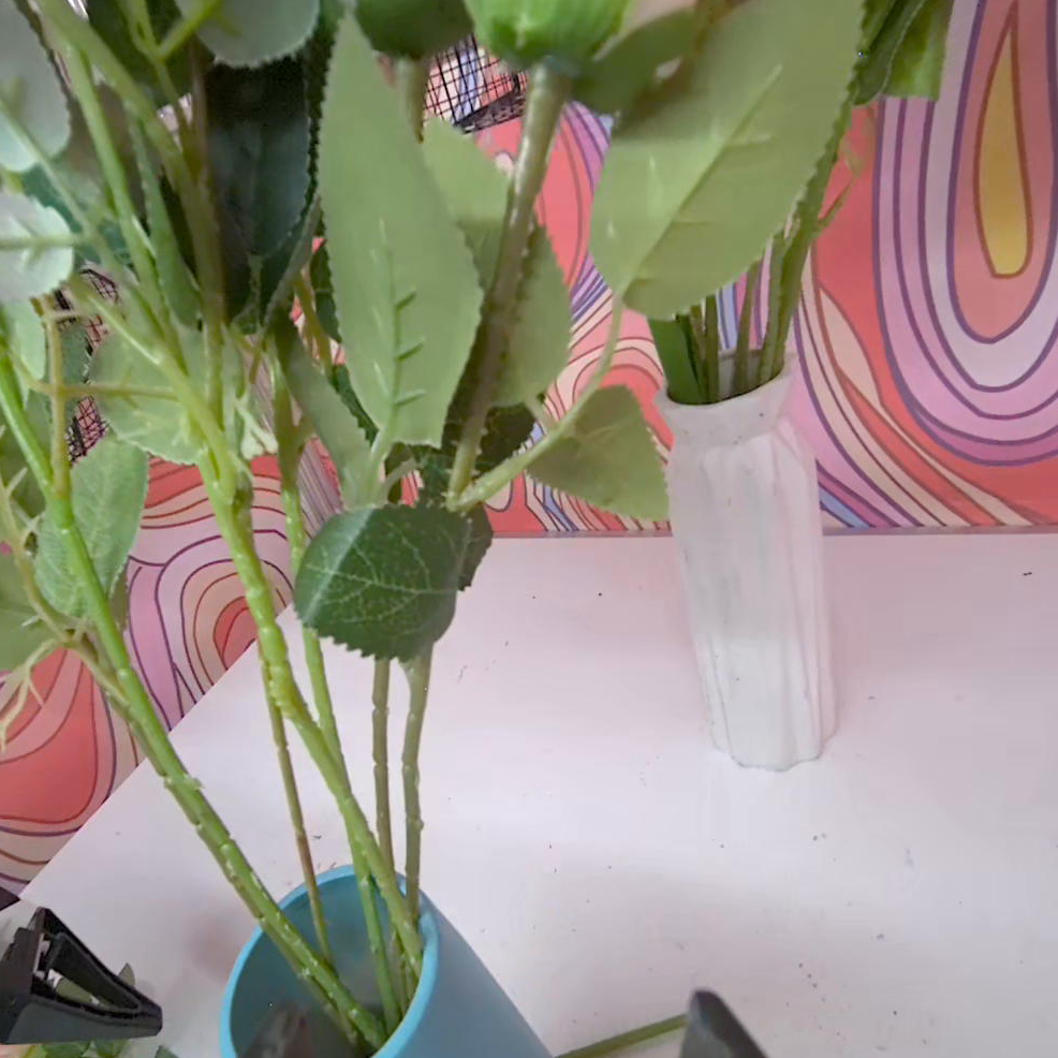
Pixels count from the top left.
How wide is the white vase, so I know how far to open the claw? -> 0.08 meters.
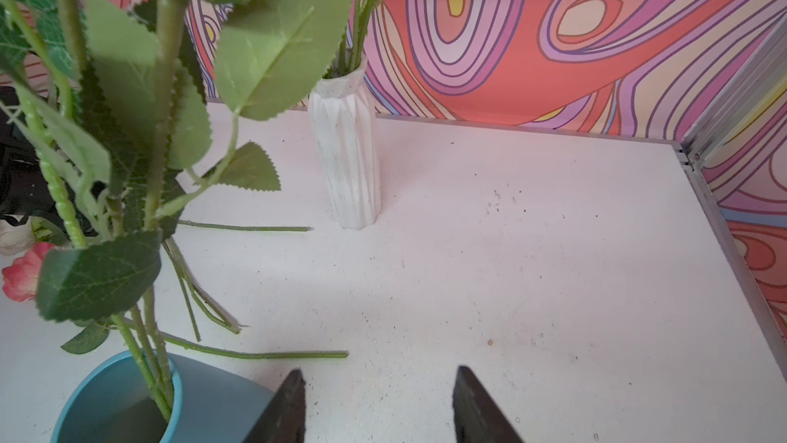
How wide is the faceted white vase, so I know how far to open the claw? -> 0.07 meters.
